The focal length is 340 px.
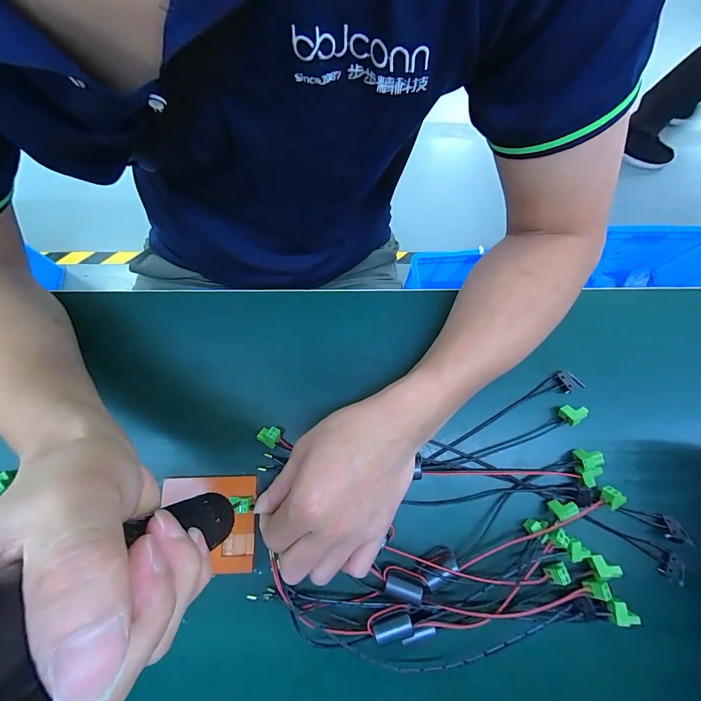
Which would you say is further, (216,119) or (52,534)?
(216,119)

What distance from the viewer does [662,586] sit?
0.919 feet

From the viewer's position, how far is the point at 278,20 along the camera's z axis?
164 millimetres

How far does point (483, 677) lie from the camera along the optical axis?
0.852 ft

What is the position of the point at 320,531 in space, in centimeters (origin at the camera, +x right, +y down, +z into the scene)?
(-2.0, 12.2, 22.7)

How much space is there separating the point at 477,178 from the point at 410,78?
86.1 cm

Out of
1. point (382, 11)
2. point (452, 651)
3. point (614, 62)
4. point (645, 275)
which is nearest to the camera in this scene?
point (382, 11)

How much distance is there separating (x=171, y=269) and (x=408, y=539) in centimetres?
44.4

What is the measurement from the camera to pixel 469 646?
255mm

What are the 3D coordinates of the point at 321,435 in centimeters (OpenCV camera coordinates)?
(-2.1, 6.3, 24.9)

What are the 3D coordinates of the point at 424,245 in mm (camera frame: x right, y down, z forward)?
(227, -321, 1034)

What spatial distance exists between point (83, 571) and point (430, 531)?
0.843 ft

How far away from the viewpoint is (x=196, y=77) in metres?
0.192

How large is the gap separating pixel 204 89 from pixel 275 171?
0.260ft

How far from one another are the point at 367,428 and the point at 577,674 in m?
0.261

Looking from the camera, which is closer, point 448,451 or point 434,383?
point 434,383

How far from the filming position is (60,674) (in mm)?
87

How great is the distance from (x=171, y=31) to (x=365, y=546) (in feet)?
1.066

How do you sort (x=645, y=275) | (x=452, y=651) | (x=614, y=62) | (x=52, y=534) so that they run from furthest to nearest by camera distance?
(x=645, y=275) → (x=452, y=651) → (x=614, y=62) → (x=52, y=534)

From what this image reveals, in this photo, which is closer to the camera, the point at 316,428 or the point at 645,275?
the point at 316,428

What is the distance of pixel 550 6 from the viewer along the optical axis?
16.5 centimetres

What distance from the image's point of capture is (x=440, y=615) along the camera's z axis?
26.2 cm

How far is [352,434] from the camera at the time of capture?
0.243 metres
